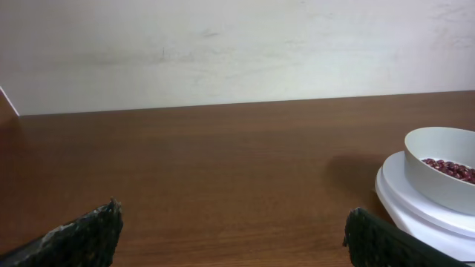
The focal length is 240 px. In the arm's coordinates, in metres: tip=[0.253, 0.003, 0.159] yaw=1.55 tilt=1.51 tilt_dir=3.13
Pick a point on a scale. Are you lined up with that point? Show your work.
Scale: pixel (415, 211)
Going straight down, the gripper lands: below the picture
Gap right in the picture ≈ 0.190 m
Gap up in the picture ≈ 0.122 m
Picture right, in the arm's axes = (cos(yaw), sin(yaw)) = (cos(1.55), sin(1.55)) = (0.021, 1.000)
Picture up, in the arm's axes = (-sin(yaw), cos(yaw)) = (-1.000, 0.021)
Move = gap right * picture right + gap up * picture up = 0.190 * (0.021, 1.000) + 0.122 * (-1.000, 0.021) = (-0.118, 0.193) m
New position = tip + move = (0.253, 0.003) + (-0.118, 0.193) = (0.135, 0.196) m
Distance to move = sqrt((-0.118)^2 + 0.193^2) = 0.226 m
Lined up (within 0.02 m)? 0.226 >= 0.02, so no
